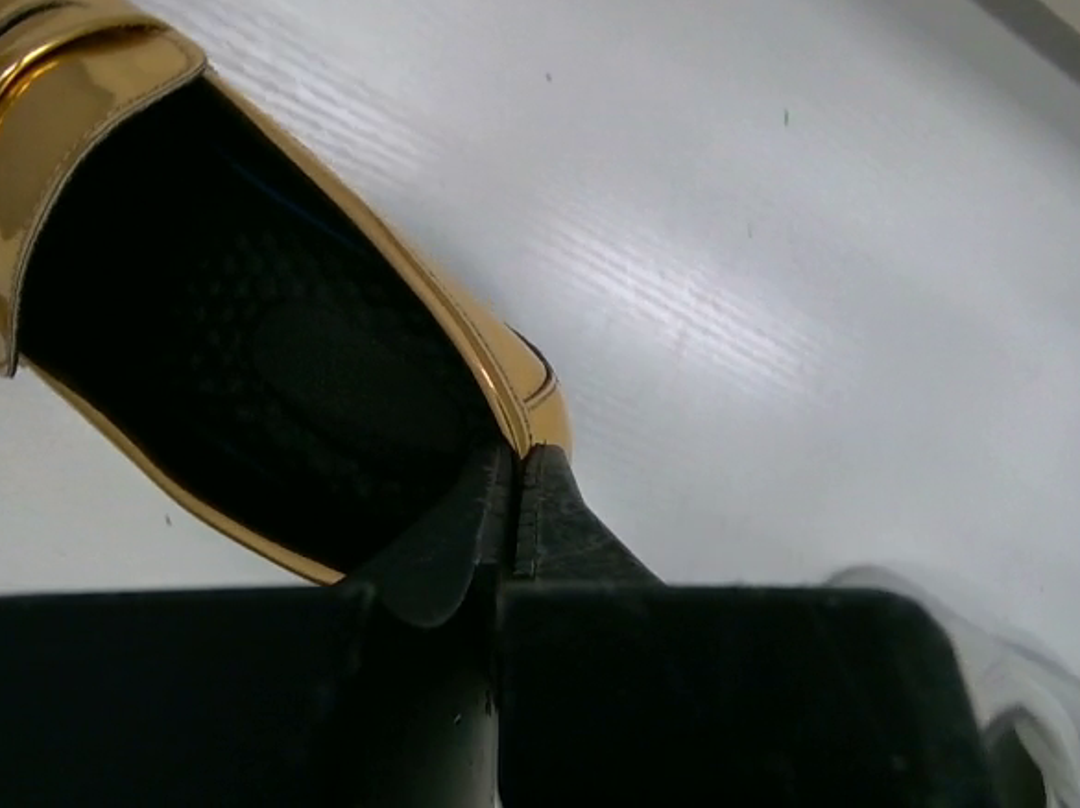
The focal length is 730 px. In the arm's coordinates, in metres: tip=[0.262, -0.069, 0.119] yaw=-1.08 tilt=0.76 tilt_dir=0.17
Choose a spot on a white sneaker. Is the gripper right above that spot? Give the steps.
White sneaker: at (1056, 751)
Spot straight below the gripper: (492, 420)
Gap right in the picture: about 0.227 m
Gap up in the picture: about -0.158 m
Picture right, in the arm's axes = (cos(yaw), sin(yaw)) = (cos(-1.08), sin(-1.08)) = (0.471, -0.882)
Picture up, in the arm's axes = (-sin(yaw), cos(yaw)) = (0.882, 0.471)
Move = gap right * picture right + gap up * picture up = 0.227 * (0.471, -0.882) + (-0.158) * (0.882, 0.471) = (-0.032, -0.275) m
Goal = tip + move = (0.262, -0.069) + (-0.032, -0.275) = (0.230, -0.344) m
Distance to move = sqrt((-0.032)^2 + (-0.275)^2) = 0.277 m
Lined up (within 0.02 m)? 0.277 >= 0.02, so no
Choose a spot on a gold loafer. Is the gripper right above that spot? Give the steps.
Gold loafer: at (163, 255)
Spot straight below the gripper: (492, 420)
Gap right in the picture: about -0.080 m
Gap up in the picture: about 0.042 m
Picture right, in the arm's axes = (cos(yaw), sin(yaw)) = (cos(-1.08), sin(-1.08)) = (0.471, -0.882)
Picture up, in the arm's axes = (-sin(yaw), cos(yaw)) = (0.882, 0.471)
Move = gap right * picture right + gap up * picture up = -0.080 * (0.471, -0.882) + 0.042 * (0.882, 0.471) = (-0.001, 0.090) m
Goal = tip + move = (0.262, -0.069) + (-0.001, 0.090) = (0.261, 0.021) m
Distance to move = sqrt((-0.001)^2 + 0.090^2) = 0.090 m
Lined up (within 0.02 m)? 0.090 >= 0.02, so no
